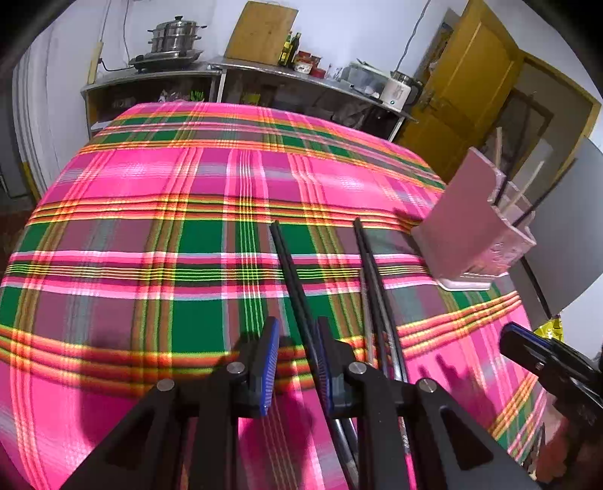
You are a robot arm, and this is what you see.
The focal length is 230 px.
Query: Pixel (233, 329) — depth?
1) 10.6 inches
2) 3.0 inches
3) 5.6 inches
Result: 3
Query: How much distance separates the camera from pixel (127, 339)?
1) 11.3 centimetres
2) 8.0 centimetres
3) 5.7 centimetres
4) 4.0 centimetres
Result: 1
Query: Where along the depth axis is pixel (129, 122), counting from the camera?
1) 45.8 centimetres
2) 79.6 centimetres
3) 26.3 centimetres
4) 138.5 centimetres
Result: 3
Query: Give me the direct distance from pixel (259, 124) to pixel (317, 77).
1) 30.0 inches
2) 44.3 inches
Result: 2
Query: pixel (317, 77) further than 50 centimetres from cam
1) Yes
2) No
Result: 1
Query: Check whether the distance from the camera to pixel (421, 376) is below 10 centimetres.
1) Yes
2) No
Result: 2
